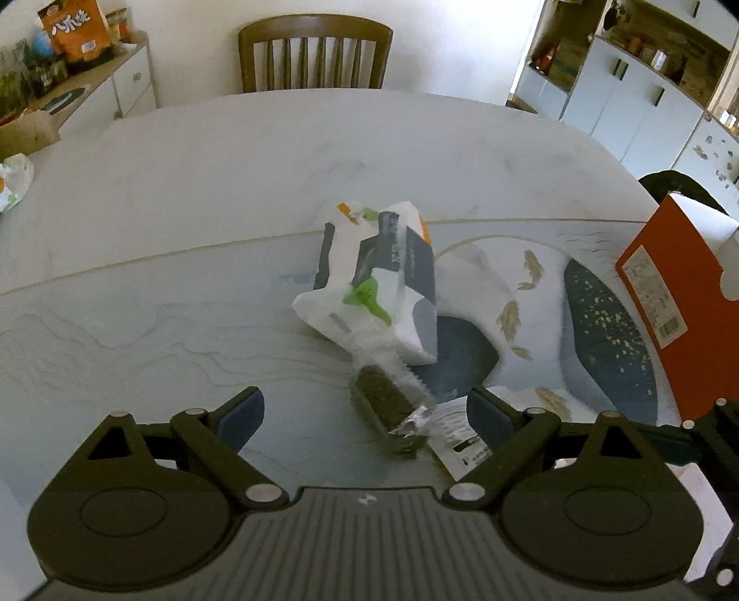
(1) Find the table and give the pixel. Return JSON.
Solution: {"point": [230, 185]}
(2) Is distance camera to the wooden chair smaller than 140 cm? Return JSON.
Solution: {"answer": true}
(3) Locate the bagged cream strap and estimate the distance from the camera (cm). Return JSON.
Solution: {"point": null, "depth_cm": null}
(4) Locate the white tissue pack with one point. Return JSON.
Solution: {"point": [379, 286]}
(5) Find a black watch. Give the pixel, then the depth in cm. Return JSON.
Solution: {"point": null, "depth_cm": null}
